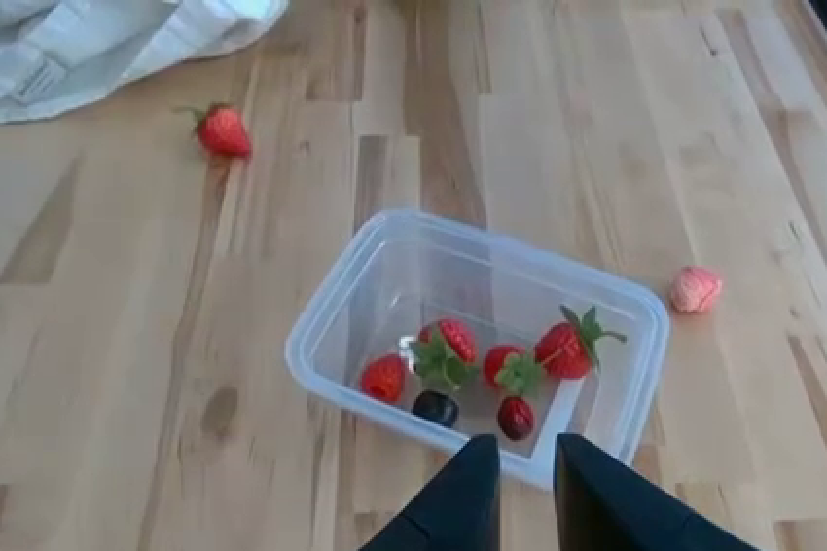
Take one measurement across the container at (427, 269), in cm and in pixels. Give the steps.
Actual span ≈ 12.3 cm
Edges: (441, 449), (520, 241)
Apparent span = √((520 − 441)² + (449 − 241)²) = 222 px
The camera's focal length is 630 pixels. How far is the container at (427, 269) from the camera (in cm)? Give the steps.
Distance = focal length × actual span / apparent span = 630 × 12.3 / 222 = 34.9 cm
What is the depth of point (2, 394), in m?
0.336
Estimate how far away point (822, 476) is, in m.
0.336
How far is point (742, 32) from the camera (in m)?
0.551
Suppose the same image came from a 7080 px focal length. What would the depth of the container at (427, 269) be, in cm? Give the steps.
Distance = focal length × actual span / apparent span = 7080 × 12.3 / 222 = 392.3 cm
